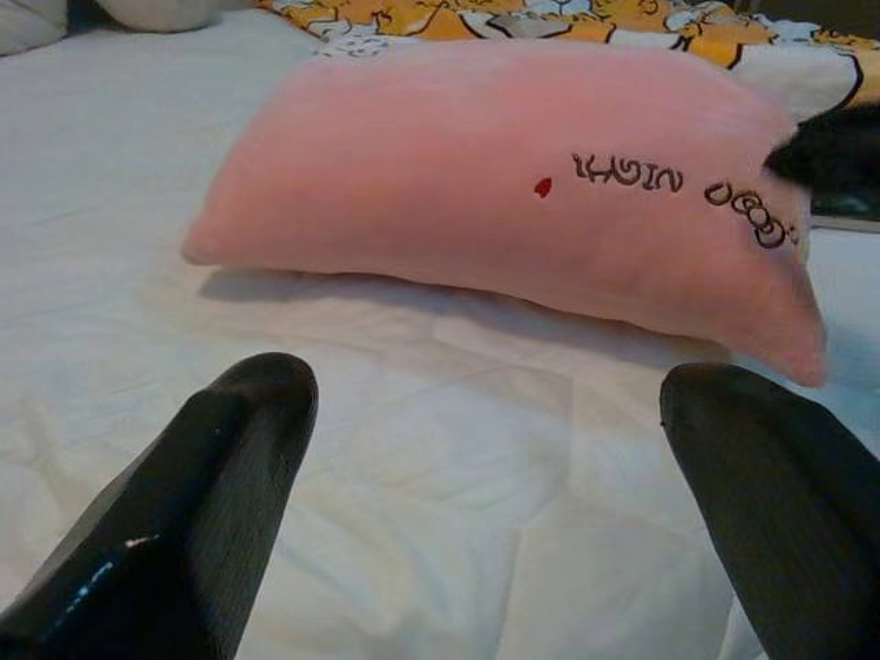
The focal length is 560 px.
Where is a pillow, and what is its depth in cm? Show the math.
Location: (509, 193)
Edge pixels: (253, 122), (806, 232)
Span in the image = √((806 − 253)² + (232 − 122)²) = 564 px
Physical span ≈ 32.1 cm
Distance from the camera = focal length × physical span / span in the image = 560 × 32.1 / 564 = 31.9 cm
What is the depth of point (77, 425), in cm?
28.1
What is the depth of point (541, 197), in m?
0.288
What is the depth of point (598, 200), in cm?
28.2
